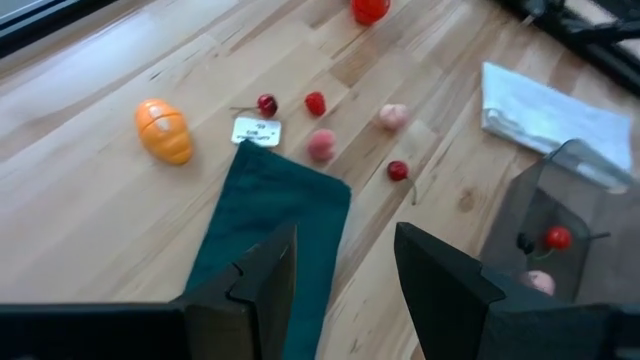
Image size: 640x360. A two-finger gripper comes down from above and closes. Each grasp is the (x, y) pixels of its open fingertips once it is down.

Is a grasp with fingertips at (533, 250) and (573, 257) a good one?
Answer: No

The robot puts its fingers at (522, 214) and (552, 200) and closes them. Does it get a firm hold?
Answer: No

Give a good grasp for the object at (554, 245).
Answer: [[542, 221], [560, 259]]

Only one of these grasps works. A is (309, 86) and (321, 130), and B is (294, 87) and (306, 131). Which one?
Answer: A

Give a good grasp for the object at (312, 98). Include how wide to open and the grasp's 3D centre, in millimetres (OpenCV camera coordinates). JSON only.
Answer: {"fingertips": [[295, 100], [333, 115]], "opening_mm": 47, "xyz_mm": [-9, -89, 383]}

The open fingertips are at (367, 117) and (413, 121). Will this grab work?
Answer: Yes

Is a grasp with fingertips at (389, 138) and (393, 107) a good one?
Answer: Yes

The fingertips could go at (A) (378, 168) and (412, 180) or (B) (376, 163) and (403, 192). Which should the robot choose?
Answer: A

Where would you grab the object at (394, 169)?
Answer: [[382, 158], [409, 187]]

